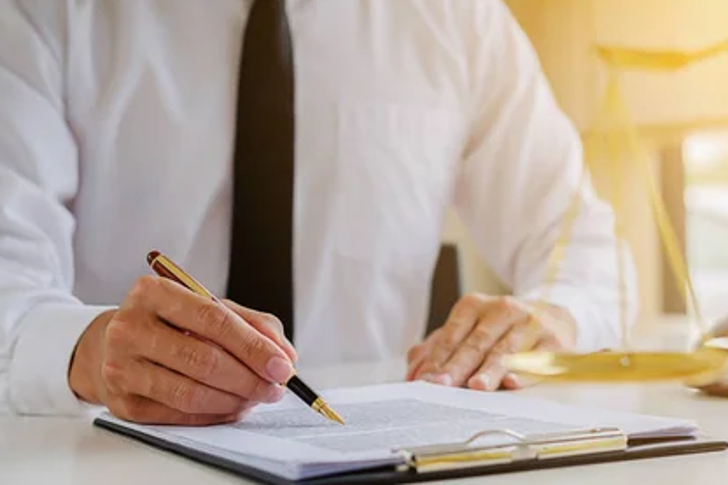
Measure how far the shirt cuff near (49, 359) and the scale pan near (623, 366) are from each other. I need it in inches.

16.9 in

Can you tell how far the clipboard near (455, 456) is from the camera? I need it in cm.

87.9 cm

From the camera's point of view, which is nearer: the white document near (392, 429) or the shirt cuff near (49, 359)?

The white document

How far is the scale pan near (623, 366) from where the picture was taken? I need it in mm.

947 mm

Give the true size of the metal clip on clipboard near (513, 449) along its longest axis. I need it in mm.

111 mm

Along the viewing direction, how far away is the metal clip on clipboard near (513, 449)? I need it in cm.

89.5 cm

